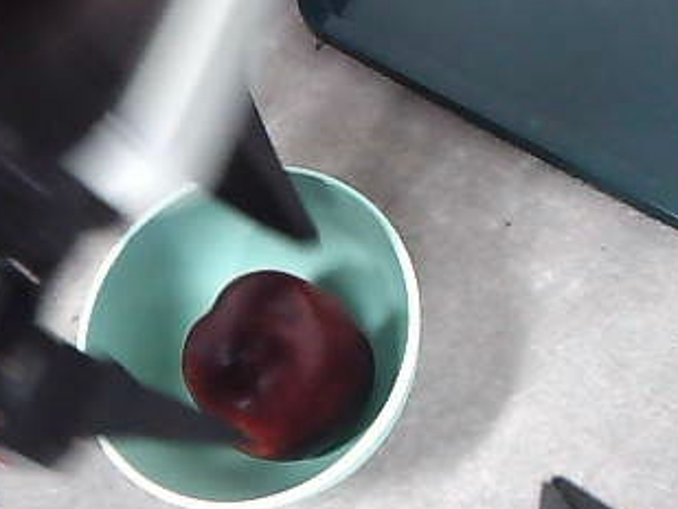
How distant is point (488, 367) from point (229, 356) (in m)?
0.097

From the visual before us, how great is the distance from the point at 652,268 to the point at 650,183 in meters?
0.031

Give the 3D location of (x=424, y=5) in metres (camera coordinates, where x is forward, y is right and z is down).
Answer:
(0.418, 0.035, -0.104)

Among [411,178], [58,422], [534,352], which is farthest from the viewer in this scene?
[411,178]

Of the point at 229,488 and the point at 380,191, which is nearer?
the point at 229,488

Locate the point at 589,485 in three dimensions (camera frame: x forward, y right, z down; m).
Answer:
(0.331, 0.082, 0.076)

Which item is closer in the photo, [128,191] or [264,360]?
[128,191]

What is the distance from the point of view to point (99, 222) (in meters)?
0.207

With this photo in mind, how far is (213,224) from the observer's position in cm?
36.9

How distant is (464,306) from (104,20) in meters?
0.213

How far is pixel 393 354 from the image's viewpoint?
35.0cm

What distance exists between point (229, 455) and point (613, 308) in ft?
0.477

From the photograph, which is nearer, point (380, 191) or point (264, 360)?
point (264, 360)

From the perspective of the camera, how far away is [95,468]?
0.381 meters

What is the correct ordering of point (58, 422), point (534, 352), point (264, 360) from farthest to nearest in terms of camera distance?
1. point (534, 352)
2. point (264, 360)
3. point (58, 422)

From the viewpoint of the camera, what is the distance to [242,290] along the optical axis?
328mm

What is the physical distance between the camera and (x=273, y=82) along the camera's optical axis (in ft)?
1.405

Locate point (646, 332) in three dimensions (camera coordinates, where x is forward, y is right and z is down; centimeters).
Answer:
(34.6, 10.4, 2.7)

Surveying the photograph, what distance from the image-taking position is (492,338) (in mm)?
359

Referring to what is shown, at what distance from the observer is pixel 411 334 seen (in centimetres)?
31.3

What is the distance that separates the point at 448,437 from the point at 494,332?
0.042 metres

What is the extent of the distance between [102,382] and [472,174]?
0.189m

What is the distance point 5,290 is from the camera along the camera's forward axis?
0.730ft
